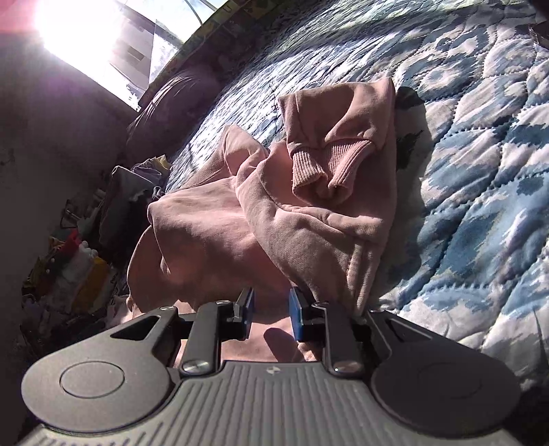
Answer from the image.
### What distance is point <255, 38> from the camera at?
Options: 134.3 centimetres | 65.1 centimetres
134.3 centimetres

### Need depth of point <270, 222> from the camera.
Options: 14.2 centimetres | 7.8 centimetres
14.2 centimetres

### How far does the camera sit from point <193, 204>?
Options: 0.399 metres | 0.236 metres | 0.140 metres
0.236 metres

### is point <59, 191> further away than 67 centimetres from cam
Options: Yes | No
Yes

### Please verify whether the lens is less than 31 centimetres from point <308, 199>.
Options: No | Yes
Yes

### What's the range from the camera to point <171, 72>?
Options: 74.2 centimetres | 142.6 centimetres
142.6 centimetres

